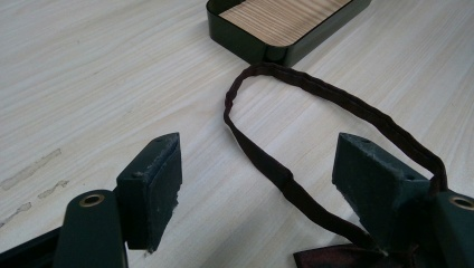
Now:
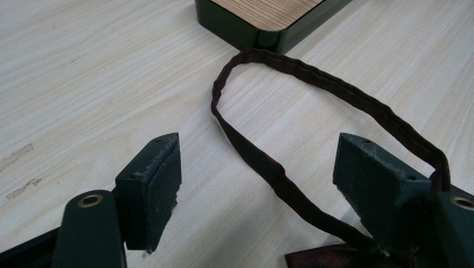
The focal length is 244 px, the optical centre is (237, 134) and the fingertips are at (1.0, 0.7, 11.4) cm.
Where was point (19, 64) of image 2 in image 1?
[48, 75]
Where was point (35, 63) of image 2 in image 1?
[62, 74]
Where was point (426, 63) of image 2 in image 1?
[426, 75]
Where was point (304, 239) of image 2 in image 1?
[311, 239]
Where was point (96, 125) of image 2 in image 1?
[118, 132]
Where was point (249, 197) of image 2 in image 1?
[260, 199]
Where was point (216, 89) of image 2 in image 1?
[228, 100]
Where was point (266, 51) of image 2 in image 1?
[274, 65]
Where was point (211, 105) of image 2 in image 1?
[224, 114]
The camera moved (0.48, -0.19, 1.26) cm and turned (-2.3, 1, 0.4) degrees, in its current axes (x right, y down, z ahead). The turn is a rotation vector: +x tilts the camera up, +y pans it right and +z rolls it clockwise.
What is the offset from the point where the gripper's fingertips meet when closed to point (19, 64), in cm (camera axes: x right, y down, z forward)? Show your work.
Match in image 1: (48, 75)
Lens distortion: small
Without the rotation = (48, 75) rotated by (2.3, -1, -0.4) degrees = (39, 65)
Shift in x = 39 - 19 = 20 px
Pixels from centre = 39 - 237 = -198 px
Depth = (focal length · move right - pixels from centre · move ahead) / shift = (244 · 0.48 - (-198) · 1.26) / 20 = (117.12 - (-249.48)) / 20 = 366.6 / 20 = 18.3 cm
Right of the camera ≈ -16.5 cm
Down from the camera ≈ -5.3 cm
Offset = (right, down, depth) - fingertips = (-16.5, -5.3, 18.3) - (1.0, 0.7, 11.4) = (-17.5, -6.0, 6.9) cm
If I closed now, would that point be between the fingertips? no
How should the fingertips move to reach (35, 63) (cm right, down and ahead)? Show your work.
Match in image 1: (62, 74)
Lens distortion: small
Without the rotation = (62, 74) rotated by (2.3, -1, -0.4) degrees = (53, 64)
Shift in x = 53 - 35 = 18 px
Pixels from centre = 53 - 237 = -184 px
Depth = (focal length · move right - pixels from centre · move ahead) / shift = (244 · 0.48 - (-184) · 1.26) / 18 = (117.12 - (-231.84)) / 18 = 348.96 / 18 = 19.4 cm
Right of the camera ≈ -16.3 cm
Down from the camera ≈ -5.7 cm
Offset = (right, down, depth) - fingertips = (-16.3, -5.7, 19.4) - (1.0, 0.7, 11.4) = (-17.3, -6.4, 8.0) cm
If I closed now, would that point be between the fingertips? no
